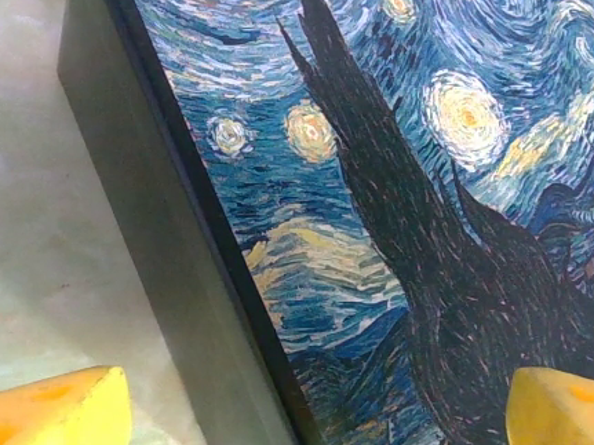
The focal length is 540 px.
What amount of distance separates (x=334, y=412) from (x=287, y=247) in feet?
0.120

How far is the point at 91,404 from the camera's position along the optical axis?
0.082m

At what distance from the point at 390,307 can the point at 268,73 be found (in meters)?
0.064

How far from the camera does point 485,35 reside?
0.556 ft

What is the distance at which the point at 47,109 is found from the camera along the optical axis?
18.9cm

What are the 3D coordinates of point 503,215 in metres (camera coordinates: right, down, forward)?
(0.060, -0.002, 0.154)

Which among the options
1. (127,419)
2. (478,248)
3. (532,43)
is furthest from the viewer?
(532,43)

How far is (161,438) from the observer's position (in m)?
0.183

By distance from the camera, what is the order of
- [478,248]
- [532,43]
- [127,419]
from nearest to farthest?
[127,419] < [478,248] < [532,43]

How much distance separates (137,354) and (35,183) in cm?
6.7

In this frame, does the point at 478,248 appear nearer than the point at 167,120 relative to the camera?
No

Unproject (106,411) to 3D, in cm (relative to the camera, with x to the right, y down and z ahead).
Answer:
(-3.0, 3.0, 8.8)

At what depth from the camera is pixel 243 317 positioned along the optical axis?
0.115 m

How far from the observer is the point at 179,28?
0.122 meters

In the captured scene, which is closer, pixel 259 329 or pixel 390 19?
pixel 259 329

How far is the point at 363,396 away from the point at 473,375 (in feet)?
0.109

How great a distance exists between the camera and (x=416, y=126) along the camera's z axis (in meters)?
0.147

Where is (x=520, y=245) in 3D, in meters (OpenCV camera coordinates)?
(0.064, 0.007, 0.154)

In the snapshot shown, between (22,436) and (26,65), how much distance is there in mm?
156

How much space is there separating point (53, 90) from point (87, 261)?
0.062 meters

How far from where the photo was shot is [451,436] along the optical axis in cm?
13.0

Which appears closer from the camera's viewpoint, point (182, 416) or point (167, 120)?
point (167, 120)

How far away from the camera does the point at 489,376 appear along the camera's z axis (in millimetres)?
139
